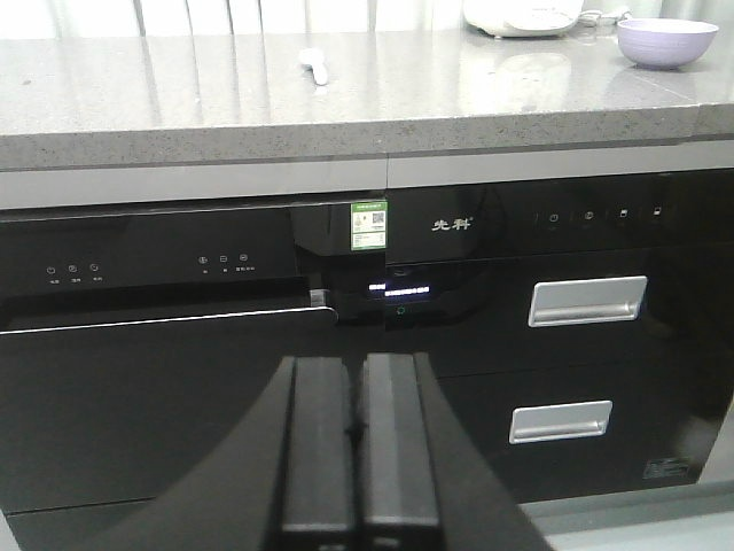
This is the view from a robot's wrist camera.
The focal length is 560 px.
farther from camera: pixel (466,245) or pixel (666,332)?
Pixel (666,332) is farther.

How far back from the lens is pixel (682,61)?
Its depth is about 0.801 m.

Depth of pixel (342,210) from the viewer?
Pixel (342,210) sits about 0.683 m away.

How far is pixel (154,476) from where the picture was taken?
0.843 m or so.

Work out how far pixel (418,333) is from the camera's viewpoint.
I'd say 0.804 m.

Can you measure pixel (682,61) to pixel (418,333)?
About 0.537 m.

